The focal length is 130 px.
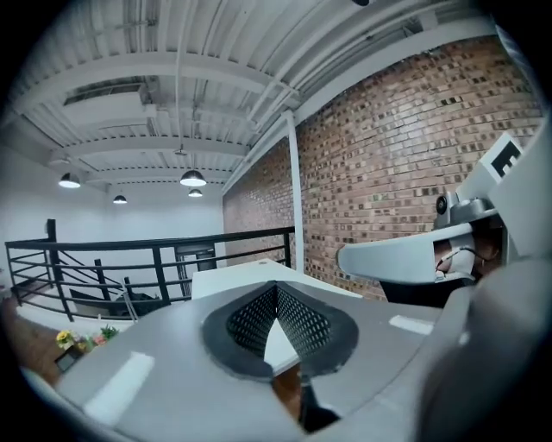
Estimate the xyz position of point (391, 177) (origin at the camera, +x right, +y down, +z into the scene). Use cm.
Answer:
(88.6, -32.6, 78.2)

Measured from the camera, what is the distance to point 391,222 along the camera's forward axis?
80.9 cm

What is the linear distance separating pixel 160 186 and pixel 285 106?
19.823ft

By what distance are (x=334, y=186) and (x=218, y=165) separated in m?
4.221

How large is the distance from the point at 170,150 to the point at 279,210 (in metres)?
2.705

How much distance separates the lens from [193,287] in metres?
0.592

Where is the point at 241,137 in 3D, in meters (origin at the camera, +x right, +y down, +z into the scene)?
(-0.815, -1.939, 2.726)

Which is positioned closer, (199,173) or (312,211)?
(312,211)

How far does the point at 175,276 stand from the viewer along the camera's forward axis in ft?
16.186

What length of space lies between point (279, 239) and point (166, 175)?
4487 mm

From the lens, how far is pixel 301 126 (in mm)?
1547

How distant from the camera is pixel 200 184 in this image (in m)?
2.504

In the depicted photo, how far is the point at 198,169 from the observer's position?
4.177 meters

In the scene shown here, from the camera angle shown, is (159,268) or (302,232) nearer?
(159,268)

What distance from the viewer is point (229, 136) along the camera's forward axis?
264.4 cm

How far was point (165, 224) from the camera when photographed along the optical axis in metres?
4.705

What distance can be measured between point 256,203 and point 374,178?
231.7 cm

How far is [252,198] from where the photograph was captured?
3055 millimetres

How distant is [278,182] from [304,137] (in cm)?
81.4

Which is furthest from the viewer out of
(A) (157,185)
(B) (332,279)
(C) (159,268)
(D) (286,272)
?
(A) (157,185)

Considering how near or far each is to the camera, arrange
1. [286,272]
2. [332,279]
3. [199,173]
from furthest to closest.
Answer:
[199,173]
[332,279]
[286,272]

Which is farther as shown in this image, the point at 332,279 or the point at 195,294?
the point at 332,279

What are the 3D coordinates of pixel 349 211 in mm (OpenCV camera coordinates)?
(688, -81, 1116)
